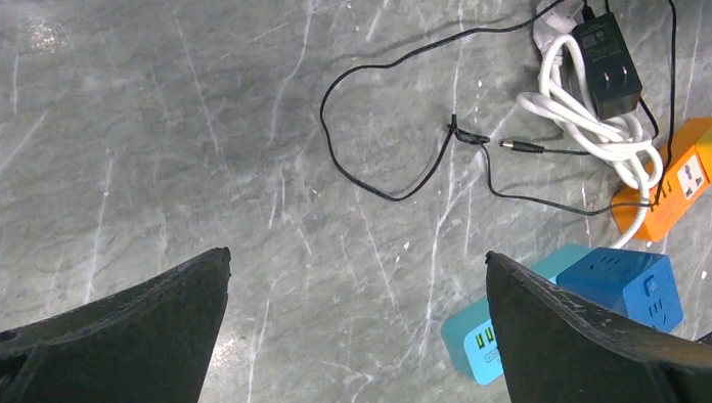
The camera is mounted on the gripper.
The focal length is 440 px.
**Of the spot at 19,354 and the spot at 313,354, which lies nearer to the camera? Answer in a sentence.**
Weighing the spot at 19,354 against the spot at 313,354 for camera distance, the nearer is the spot at 19,354.

